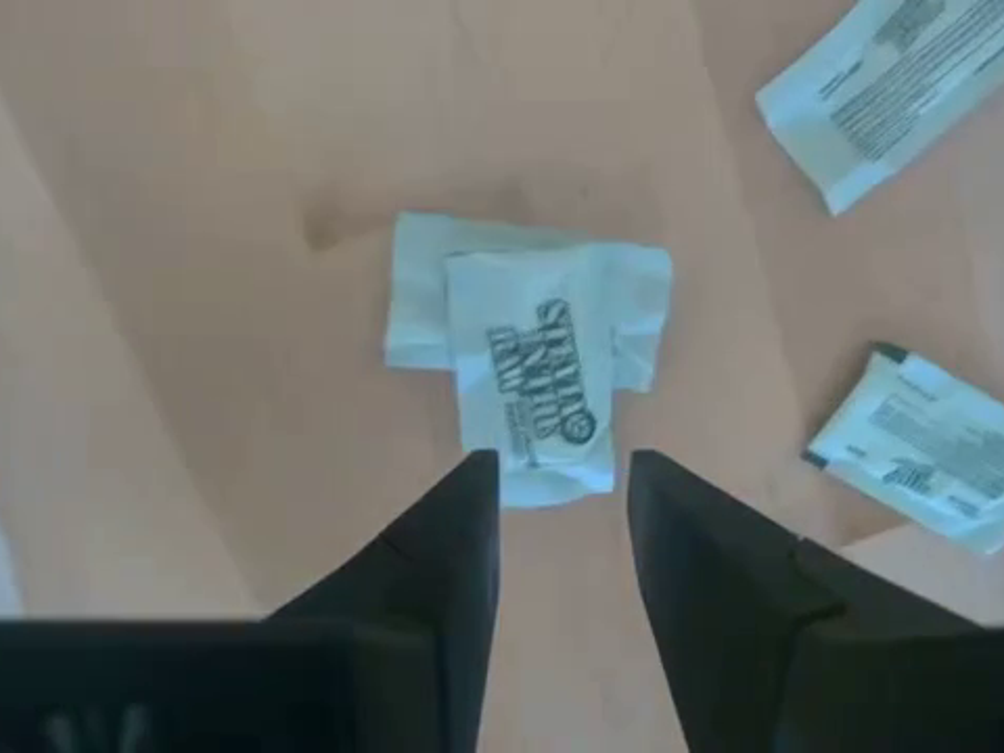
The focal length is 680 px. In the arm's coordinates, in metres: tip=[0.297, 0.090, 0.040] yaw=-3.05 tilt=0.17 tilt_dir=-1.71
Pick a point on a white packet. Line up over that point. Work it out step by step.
White packet: at (532, 344)
Going straight down, the gripper lands at: (526, 423)
Gap right in the picture ≈ 0.001 m
Gap up in the picture ≈ 0.018 m
Picture right, in the arm's axes = (cos(yaw), sin(yaw)) = (cos(-3.05), sin(-3.05)) = (-0.996, -0.091)
Picture up, in the arm's axes = (-sin(yaw), cos(yaw)) = (0.091, -0.996)
Move = gap right × picture right + gap up × picture up = 0.001 × (-0.996, -0.091) + 0.018 × (0.091, -0.996) = (0.001, -0.018) m
New position = tip + move = (0.297, 0.090) + (0.001, -0.018) = (0.298, 0.072) m
Distance to move = √(0.001² + (-0.018)²) = 0.018 m
Already lined up (within 0.02 m)? 0.018 < 0.02, so yes
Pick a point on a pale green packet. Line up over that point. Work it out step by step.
Pale green packet: at (921, 440)
Going straight down, the gripper lands at: (526, 423)
Gap right in the picture ≈ 0.098 m
Gap up in the picture ≈ -0.008 m
Picture right, in the arm's axes = (cos(yaw), sin(yaw)) = (cos(-3.05), sin(-3.05)) = (-0.996, -0.091)
Picture up, in the arm's axes = (-sin(yaw), cos(yaw)) = (0.091, -0.996)
Move = gap right × picture right + gap up × picture up = 0.098 × (-0.996, -0.091) + (-0.008) × (0.091, -0.996) = (-0.098, -0.001) m
New position = tip + move = (0.297, 0.090) + (-0.098, -0.001) = (0.199, 0.089) m
Distance to move = √((-0.098)² + (-0.001)²) = 0.098 m
Already lined up (within 0.02 m)? 0.098 ≥ 0.02, so no
